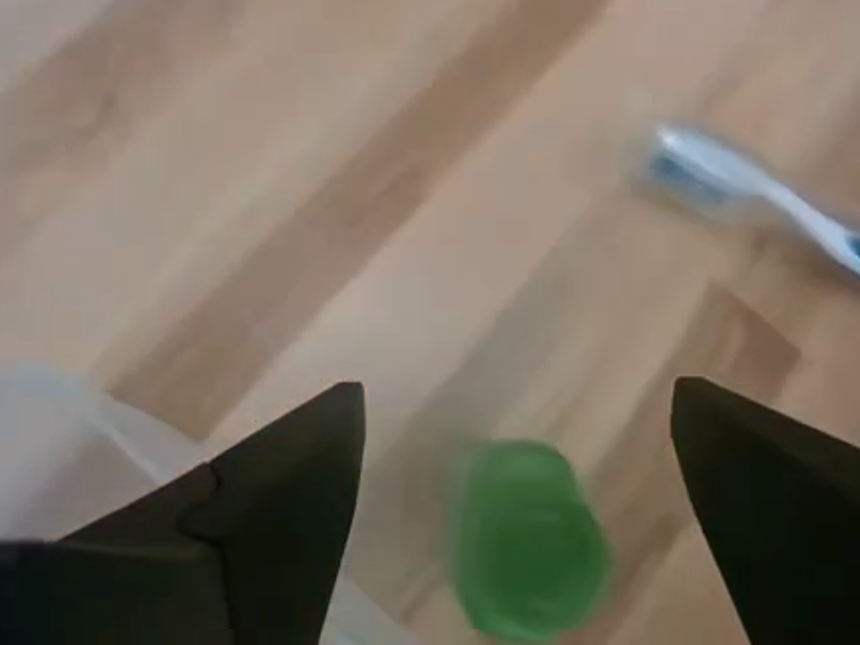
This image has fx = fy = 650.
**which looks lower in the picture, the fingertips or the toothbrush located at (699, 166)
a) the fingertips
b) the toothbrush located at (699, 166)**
a

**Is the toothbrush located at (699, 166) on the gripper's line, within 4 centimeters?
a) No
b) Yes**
a

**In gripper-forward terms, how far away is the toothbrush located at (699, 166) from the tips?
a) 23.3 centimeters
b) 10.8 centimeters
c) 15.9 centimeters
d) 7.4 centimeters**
b

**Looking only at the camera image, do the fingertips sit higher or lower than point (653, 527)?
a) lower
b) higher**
b

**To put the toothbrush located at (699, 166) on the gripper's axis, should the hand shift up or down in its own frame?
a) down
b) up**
b

